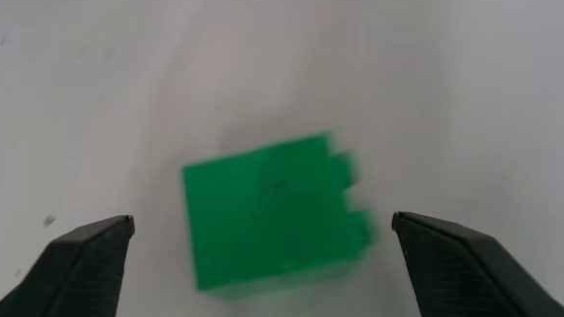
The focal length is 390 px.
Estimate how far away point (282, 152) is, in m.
0.099
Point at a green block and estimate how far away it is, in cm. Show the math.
Position in the image: (273, 209)
Endpoints: (190, 238), (346, 201)
Size in pixels = √((346 - 190)² + (238 - 201)²) = 160 px
Physical size ≈ 3.9 cm
Distance = focal length · physical size / size in pixels = 390 · 3.9 / 160 = 9.5 cm
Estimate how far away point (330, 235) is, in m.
0.090
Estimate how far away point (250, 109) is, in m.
0.134
